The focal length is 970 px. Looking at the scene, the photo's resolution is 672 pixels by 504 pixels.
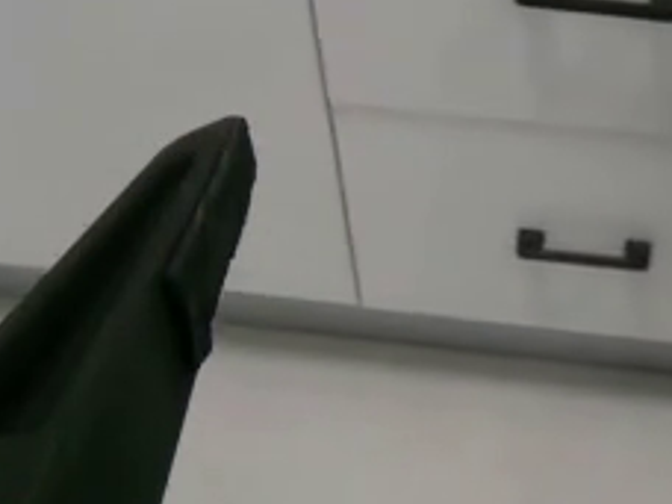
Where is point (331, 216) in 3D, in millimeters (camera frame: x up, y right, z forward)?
(28, 0, 779)

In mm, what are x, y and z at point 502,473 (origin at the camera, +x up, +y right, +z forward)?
(-185, 140, 811)

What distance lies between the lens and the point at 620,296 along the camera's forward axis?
74.3 cm

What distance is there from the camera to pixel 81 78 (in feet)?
2.485

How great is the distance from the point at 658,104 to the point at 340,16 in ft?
0.715

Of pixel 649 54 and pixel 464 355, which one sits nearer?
pixel 649 54

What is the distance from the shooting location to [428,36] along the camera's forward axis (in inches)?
25.00

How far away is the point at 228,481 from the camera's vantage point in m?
0.849

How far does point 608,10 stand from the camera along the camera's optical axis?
0.557 m

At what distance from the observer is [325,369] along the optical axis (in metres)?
0.907

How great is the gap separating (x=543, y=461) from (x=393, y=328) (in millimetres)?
184

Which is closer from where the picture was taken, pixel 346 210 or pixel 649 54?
pixel 649 54

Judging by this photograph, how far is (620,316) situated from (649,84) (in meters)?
0.226

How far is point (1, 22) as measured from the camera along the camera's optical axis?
0.745 meters

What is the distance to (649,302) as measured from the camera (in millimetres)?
738

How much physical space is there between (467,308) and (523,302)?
0.160 feet

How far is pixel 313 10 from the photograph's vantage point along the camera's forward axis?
65.1 cm

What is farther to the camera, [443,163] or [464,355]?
[464,355]

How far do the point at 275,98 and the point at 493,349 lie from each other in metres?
0.322

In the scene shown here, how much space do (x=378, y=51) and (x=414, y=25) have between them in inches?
1.37

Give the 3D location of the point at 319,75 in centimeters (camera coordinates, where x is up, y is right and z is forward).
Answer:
(12.3, -0.9, 68.6)
